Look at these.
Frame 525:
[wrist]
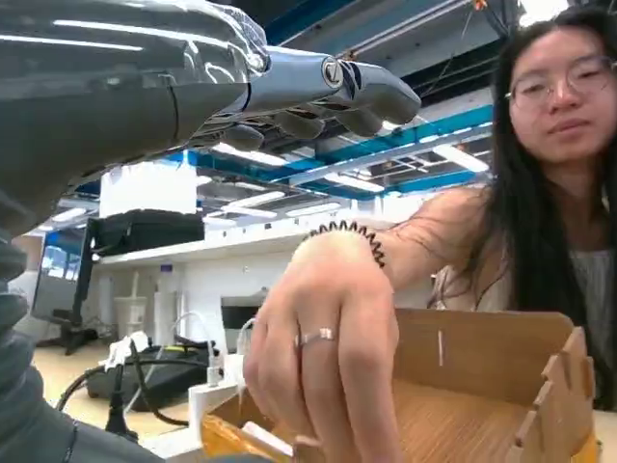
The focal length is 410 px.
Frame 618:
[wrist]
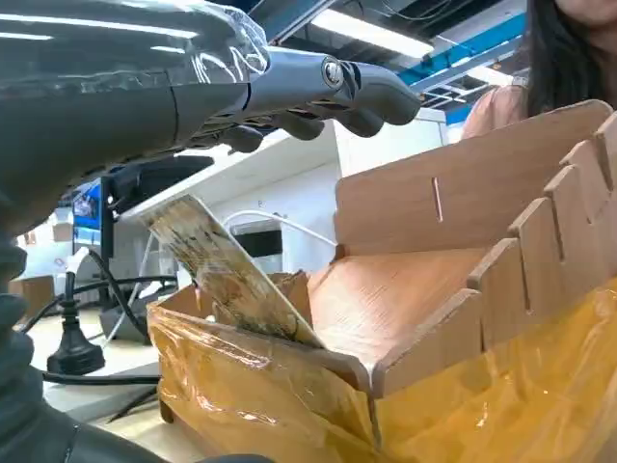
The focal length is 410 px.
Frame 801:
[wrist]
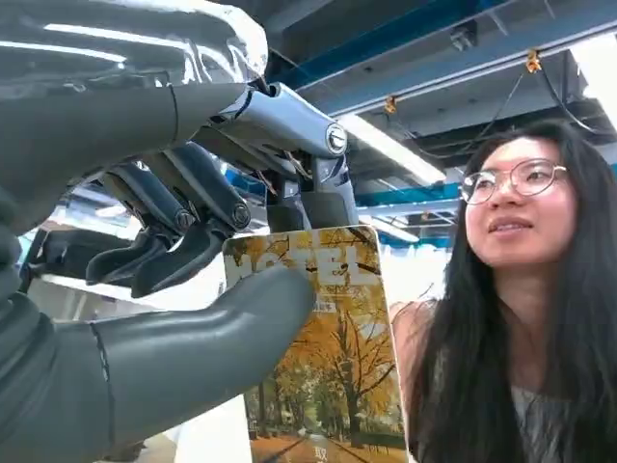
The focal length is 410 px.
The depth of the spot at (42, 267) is 100 cm.
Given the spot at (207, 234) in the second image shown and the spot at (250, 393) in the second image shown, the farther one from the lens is the spot at (250, 393) in the second image shown.
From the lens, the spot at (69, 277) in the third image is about 94 cm away.
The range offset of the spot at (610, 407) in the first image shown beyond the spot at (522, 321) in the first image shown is 22 cm.
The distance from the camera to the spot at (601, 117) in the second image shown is 18 cm.
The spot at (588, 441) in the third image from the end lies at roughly 24 cm from the camera.
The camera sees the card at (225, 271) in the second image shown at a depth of 12 cm.
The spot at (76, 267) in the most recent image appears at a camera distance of 94 cm.
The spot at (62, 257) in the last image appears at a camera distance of 94 cm.
